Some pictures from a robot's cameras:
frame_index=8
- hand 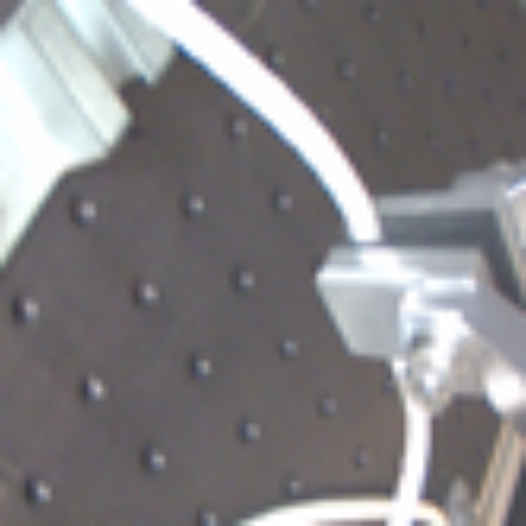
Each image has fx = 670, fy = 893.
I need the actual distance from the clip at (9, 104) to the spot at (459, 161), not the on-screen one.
Around 19.9 cm.
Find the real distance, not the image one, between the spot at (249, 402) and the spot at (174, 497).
Around 3.4 cm.
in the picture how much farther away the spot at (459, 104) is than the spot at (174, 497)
Around 9.9 cm.
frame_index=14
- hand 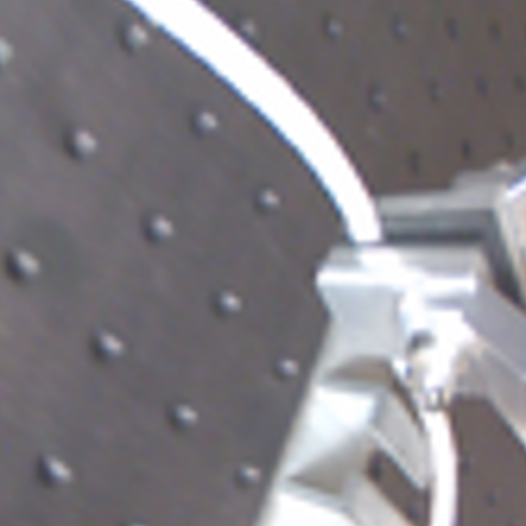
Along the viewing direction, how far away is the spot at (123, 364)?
Around 15.2 cm.
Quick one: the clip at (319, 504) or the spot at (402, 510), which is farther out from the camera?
The spot at (402, 510).
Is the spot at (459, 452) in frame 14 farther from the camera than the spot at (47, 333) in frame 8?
Yes.
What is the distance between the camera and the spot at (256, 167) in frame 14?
Around 17.9 cm.
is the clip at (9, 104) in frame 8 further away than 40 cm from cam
No.
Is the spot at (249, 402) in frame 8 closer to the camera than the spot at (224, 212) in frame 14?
No.
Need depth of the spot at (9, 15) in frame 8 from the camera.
Around 15.4 cm.
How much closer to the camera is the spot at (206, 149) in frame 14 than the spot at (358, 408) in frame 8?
6.9 cm.
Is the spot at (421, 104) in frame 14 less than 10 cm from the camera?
No.
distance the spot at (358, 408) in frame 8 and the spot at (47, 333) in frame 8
Around 12.0 cm.
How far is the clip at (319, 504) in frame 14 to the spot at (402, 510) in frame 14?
Around 6.3 cm.
